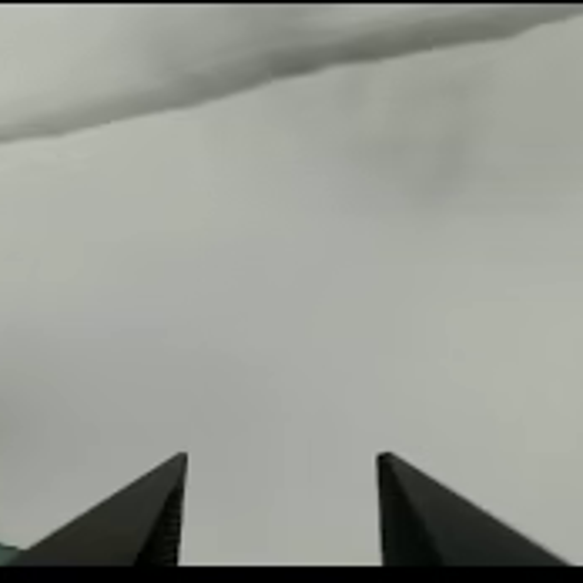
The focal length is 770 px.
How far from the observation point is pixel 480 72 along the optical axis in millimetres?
235

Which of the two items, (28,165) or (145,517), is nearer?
(145,517)

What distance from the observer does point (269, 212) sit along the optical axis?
0.284m

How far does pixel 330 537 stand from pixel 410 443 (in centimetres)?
5.8

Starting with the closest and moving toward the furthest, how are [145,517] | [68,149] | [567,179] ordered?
[145,517], [567,179], [68,149]

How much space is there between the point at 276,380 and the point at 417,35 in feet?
0.444

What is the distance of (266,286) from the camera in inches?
11.53

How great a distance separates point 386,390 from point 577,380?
0.066 m

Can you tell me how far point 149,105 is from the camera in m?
0.307

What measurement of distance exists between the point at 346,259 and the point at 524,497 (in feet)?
0.328

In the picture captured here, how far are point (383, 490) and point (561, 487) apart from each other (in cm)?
8.9

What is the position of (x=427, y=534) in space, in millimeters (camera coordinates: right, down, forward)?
(27, 49, 153)

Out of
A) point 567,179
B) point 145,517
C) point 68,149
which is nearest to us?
point 145,517

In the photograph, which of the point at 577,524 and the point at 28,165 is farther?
the point at 28,165

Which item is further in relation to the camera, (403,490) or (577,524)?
(577,524)

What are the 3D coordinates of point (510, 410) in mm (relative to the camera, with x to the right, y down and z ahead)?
(71, 39, 250)

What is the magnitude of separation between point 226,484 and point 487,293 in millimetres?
146

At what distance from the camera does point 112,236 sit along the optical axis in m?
0.332

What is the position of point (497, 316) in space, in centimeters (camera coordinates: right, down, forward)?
(6.6, 0.8, 24.6)

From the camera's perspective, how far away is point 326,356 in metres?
0.285

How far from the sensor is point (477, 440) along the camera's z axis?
0.258m

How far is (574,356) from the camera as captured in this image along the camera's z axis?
236mm

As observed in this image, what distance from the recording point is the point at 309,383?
0.958 ft
